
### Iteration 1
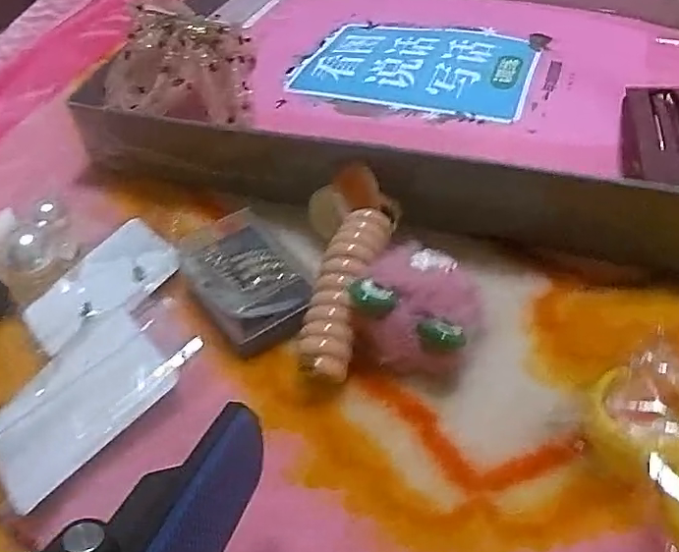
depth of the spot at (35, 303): 22.1 cm
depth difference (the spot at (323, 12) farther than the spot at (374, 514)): 21.5 cm
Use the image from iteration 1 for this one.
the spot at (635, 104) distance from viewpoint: 22.7 cm

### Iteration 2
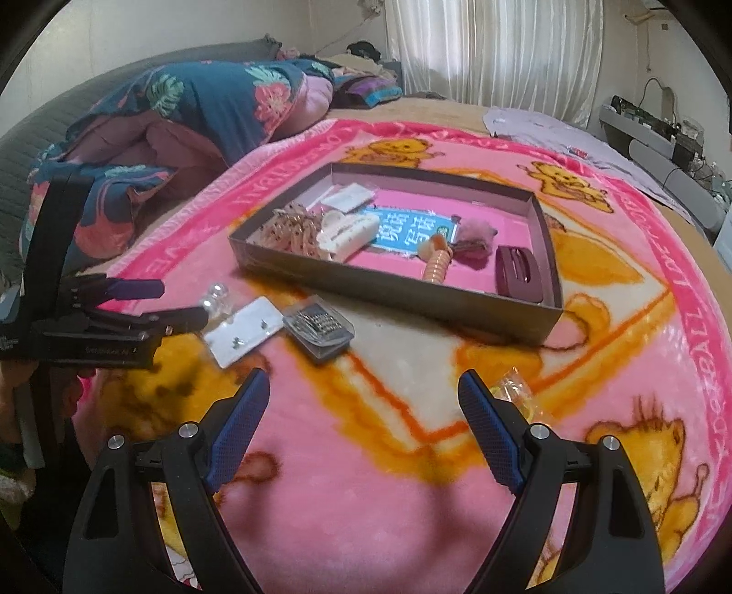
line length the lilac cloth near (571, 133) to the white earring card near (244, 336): 154.6 cm
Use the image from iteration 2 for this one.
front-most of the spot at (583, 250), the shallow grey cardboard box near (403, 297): The shallow grey cardboard box near (403, 297)
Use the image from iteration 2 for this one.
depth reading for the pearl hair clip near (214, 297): 20.9 cm
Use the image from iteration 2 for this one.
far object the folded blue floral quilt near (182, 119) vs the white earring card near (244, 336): The folded blue floral quilt
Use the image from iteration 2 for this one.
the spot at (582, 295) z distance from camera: 21.9 cm
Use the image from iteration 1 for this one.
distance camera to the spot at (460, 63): 29.7 cm
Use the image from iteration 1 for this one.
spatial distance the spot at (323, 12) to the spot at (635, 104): 22.3 cm
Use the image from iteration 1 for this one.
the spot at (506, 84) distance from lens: 28.0 cm
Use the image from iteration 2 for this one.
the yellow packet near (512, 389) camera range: 15.3 cm
